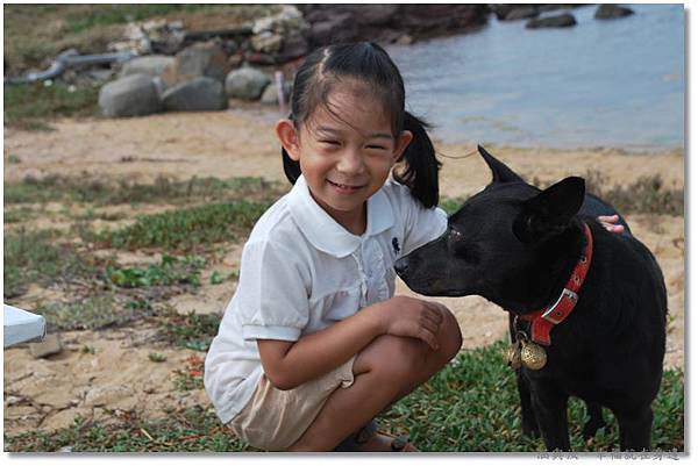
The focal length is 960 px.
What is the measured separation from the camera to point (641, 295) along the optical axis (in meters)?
2.82

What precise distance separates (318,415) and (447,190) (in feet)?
17.3

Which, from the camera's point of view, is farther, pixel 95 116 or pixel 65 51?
pixel 65 51

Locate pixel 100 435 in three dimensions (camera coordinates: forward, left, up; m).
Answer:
(3.59, 0.93, -0.76)

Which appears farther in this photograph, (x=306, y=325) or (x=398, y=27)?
(x=398, y=27)

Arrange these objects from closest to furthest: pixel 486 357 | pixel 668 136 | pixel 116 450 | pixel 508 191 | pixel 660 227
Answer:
pixel 508 191 < pixel 116 450 < pixel 486 357 < pixel 660 227 < pixel 668 136

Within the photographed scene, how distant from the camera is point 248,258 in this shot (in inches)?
116

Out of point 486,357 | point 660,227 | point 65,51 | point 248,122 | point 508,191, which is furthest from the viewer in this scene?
point 65,51

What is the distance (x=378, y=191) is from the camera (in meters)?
3.19

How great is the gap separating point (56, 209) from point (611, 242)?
566cm

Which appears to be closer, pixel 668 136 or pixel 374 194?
pixel 374 194

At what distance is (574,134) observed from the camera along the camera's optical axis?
36.4 ft

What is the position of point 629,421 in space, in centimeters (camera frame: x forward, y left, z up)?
(293, -86, -57)

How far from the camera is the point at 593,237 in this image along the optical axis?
2.83 metres

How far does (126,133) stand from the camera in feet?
42.5

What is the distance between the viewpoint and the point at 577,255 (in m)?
2.74

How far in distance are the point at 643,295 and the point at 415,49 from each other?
1501cm

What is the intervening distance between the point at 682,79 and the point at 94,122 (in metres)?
8.12

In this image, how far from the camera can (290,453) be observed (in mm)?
3121

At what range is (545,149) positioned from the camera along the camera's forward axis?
414 inches

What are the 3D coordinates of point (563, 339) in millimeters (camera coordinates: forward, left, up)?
(2795, -624, -311)

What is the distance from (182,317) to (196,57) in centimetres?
1209

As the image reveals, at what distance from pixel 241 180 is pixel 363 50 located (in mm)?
5993
